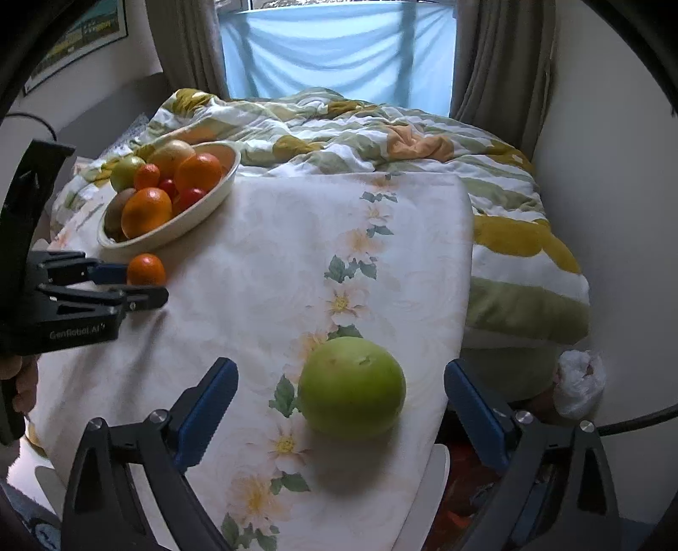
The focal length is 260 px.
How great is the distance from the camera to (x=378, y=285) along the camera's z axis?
18.6 centimetres

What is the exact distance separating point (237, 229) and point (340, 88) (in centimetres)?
137.6

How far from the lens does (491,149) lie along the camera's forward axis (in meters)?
0.692

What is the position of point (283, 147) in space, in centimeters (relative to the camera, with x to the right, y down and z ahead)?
(-15.3, -38.7, 62.5)

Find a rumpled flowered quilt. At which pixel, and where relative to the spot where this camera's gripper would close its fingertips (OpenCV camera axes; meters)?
(382,131), offset (0.121, -0.496, 0.521)

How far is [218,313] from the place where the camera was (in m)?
0.178

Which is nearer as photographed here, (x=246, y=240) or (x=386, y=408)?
(x=386, y=408)

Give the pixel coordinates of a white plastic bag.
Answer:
[578,381]

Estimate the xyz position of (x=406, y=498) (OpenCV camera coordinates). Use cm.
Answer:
(3.4, 10.6, 9.8)

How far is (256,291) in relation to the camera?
0.614ft

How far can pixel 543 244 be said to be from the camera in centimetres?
31.9

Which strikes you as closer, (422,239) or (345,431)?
(345,431)

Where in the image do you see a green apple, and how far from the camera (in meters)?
(351, 388), 0.102 meters

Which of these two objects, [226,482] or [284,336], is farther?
[284,336]

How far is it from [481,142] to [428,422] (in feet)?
3.058

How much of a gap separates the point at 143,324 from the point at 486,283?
1.353 feet

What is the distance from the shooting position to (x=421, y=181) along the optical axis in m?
0.255

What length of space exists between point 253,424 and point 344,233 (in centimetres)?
16.2

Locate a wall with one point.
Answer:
[614,168]

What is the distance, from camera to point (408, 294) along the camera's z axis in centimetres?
17.8

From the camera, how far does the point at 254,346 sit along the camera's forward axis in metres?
0.163
